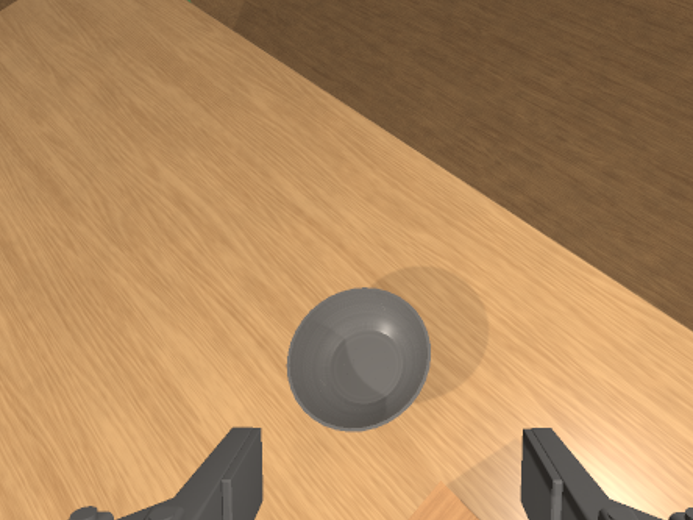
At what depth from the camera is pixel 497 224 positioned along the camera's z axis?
0.527 m

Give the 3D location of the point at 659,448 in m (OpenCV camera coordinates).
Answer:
(0.258, 0.155, 0.392)

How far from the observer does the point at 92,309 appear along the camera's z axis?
0.610 m

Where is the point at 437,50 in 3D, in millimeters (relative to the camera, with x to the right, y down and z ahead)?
(335, -757, 1786)

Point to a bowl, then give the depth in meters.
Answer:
[358, 359], 0.492 meters

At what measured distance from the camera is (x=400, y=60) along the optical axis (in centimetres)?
181.0

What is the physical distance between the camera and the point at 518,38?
5.634 ft

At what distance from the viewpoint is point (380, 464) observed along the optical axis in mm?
446

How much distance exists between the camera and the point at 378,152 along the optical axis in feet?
2.017

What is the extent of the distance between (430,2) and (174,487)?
1942 mm

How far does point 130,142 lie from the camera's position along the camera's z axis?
73.5 centimetres

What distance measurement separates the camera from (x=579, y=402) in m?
0.424

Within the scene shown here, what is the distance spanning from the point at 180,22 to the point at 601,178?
45.05 inches
